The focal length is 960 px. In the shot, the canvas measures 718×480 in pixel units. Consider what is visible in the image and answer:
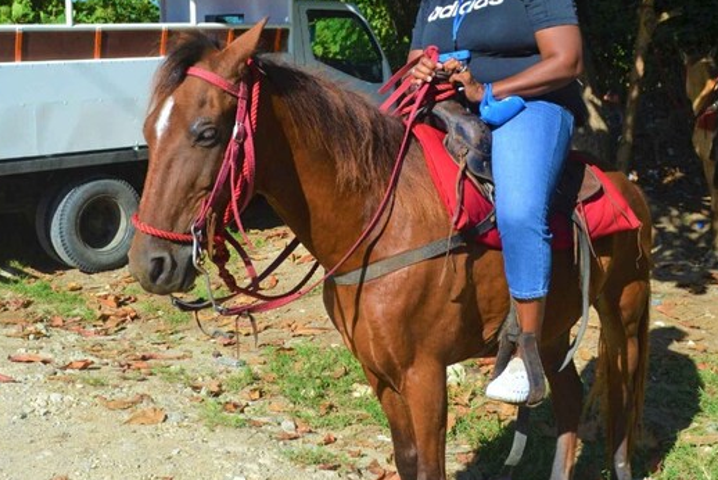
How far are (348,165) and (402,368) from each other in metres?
0.72

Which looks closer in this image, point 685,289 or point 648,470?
point 648,470

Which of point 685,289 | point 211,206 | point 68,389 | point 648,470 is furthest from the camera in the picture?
point 685,289

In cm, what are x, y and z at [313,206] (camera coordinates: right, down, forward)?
(-15, -11, 321)

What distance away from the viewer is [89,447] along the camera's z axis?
4.91 metres

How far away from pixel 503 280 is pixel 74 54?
6081 millimetres

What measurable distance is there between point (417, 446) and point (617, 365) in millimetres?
1435

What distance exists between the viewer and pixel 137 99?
8905 mm

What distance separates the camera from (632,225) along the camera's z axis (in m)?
3.98

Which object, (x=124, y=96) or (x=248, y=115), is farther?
(x=124, y=96)

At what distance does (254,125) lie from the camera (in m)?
2.93

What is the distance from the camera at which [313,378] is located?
5.94 meters

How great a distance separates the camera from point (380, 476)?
465 centimetres

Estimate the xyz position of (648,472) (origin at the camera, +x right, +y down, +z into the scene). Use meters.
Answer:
(1.42, 1.14, 4.73)

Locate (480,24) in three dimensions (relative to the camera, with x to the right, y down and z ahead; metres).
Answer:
(0.43, -0.77, 3.42)

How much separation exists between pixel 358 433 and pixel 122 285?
12.9 ft

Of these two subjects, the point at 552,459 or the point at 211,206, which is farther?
the point at 552,459

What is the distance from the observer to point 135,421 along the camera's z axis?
524 centimetres

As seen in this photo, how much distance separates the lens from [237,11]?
11029 millimetres

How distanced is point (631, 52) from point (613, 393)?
8.27 m

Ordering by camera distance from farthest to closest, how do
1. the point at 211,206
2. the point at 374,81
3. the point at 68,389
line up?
the point at 374,81
the point at 68,389
the point at 211,206

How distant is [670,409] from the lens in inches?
215

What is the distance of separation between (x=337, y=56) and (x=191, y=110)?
826 cm
